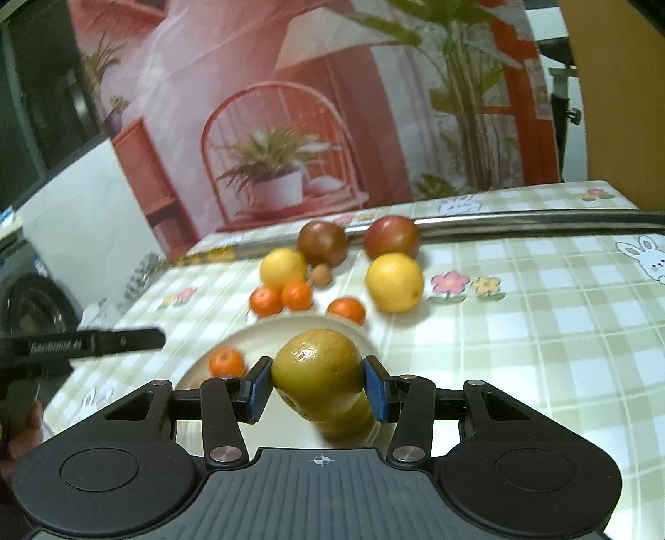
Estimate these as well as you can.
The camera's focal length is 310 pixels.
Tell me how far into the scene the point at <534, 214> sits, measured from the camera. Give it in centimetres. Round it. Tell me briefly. Depth: 31 cm.
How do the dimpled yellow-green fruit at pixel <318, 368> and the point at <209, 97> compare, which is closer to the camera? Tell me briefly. Going with the dimpled yellow-green fruit at pixel <318, 368>.
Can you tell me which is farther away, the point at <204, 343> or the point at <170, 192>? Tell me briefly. Looks like the point at <170, 192>.
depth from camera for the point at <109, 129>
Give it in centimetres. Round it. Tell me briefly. 76 cm from the camera.
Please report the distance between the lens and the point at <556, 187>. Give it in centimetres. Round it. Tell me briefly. 41 cm.
